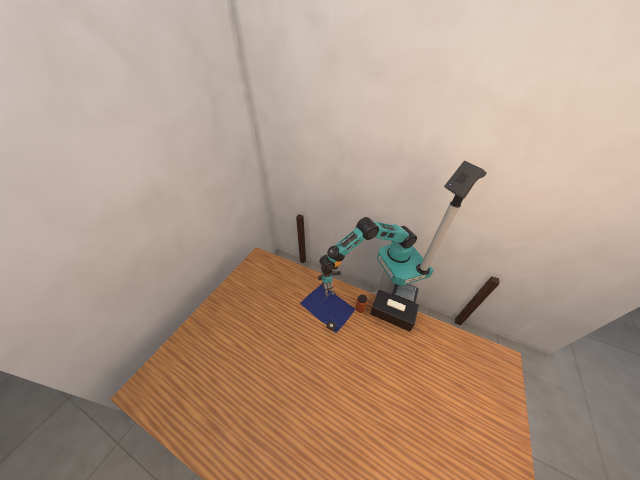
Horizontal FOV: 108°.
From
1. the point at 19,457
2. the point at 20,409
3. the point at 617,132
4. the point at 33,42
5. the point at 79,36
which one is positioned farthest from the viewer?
the point at 20,409

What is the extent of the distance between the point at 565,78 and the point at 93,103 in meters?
2.061

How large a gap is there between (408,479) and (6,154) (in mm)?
2016

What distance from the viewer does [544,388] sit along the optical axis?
1872 millimetres

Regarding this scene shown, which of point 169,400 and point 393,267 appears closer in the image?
point 169,400

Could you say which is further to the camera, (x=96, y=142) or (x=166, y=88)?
(x=166, y=88)

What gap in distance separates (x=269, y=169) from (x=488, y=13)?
1.683m

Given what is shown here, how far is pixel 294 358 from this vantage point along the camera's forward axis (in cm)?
133.1

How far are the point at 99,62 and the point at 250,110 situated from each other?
0.967 meters

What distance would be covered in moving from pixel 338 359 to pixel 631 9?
1.895m

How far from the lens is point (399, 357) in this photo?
1336 mm

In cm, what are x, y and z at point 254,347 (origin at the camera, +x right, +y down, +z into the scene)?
(-38.5, 63.1, 137.3)

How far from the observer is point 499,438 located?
1085 mm

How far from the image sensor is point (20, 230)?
36.99 inches

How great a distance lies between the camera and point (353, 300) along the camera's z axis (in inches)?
62.89

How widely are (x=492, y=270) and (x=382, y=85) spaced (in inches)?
60.41

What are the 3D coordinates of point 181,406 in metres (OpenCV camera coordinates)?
(-0.692, 0.832, 1.168)

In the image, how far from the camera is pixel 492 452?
1051 millimetres

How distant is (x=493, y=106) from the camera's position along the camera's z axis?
3.893 ft

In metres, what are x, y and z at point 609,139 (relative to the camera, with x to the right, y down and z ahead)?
(1.337, -0.464, 1.079)

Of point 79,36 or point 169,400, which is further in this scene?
point 169,400

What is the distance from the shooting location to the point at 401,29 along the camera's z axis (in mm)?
1159

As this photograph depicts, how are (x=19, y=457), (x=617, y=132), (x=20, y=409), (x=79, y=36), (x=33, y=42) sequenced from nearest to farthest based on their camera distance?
(x=33, y=42) → (x=79, y=36) → (x=617, y=132) → (x=19, y=457) → (x=20, y=409)
